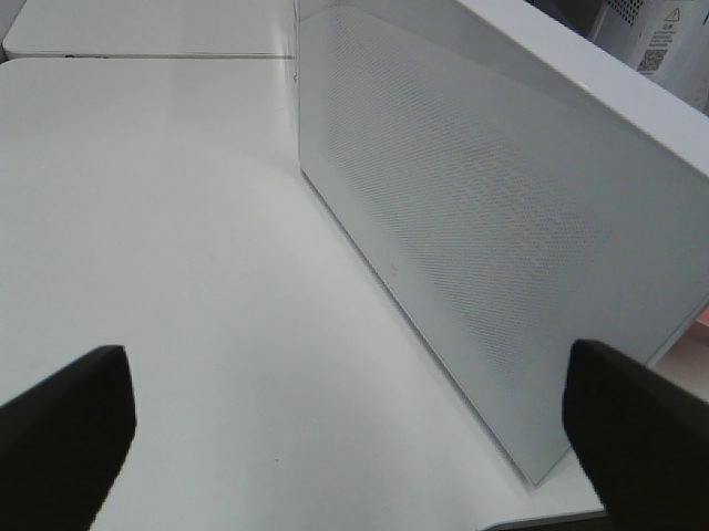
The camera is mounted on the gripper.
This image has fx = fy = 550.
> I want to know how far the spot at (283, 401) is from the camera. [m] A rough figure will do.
0.39
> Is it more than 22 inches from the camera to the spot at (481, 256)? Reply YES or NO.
NO
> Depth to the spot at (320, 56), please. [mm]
421
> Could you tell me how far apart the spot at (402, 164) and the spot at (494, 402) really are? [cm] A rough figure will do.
17
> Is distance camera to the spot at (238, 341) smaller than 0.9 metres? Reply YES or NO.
YES
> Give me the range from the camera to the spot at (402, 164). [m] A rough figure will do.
0.36
